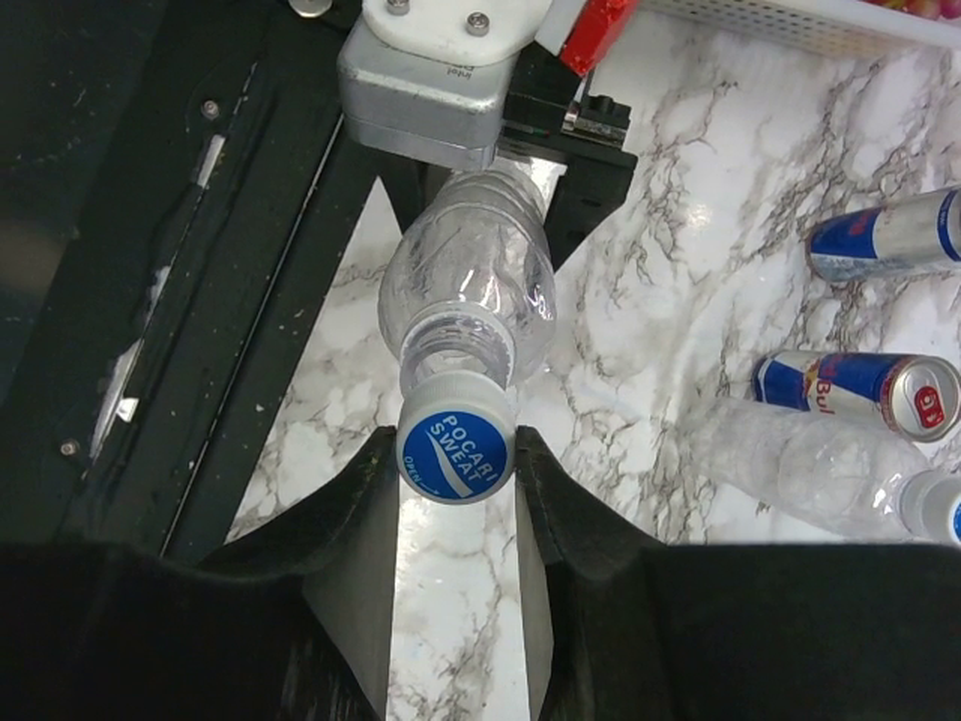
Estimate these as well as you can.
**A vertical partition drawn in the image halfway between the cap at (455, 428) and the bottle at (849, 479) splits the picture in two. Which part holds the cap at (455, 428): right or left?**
Left

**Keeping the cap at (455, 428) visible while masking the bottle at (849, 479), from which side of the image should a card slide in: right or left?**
Right

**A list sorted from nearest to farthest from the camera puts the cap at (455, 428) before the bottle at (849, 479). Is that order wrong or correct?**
Correct

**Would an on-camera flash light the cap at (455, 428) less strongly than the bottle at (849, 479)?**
No

